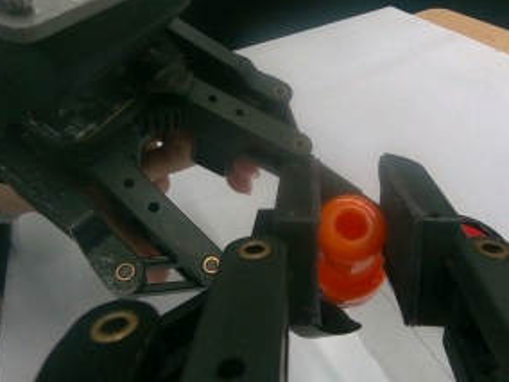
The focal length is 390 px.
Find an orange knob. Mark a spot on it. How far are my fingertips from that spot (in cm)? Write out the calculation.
Where the fingertips would meet: pixel (345, 189), depth: about 11.2 cm
Orange knob: pixel (353, 225), depth: about 9.7 cm
Forward = object depth - fingertip depth = 9.7 - 11.2 = -1.5 cm
Right of the fingertips: about 0.1 cm
Down from the fingertips: about 0.8 cm
Straight-line distance = sqrt(forward^2 + right^2 + down^2) = sqrt((-1.5)^2 + 0.1^2 + 0.8^2) = 1.7 cm
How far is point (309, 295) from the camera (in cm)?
7.3
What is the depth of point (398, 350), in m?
0.20
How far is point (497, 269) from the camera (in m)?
0.06
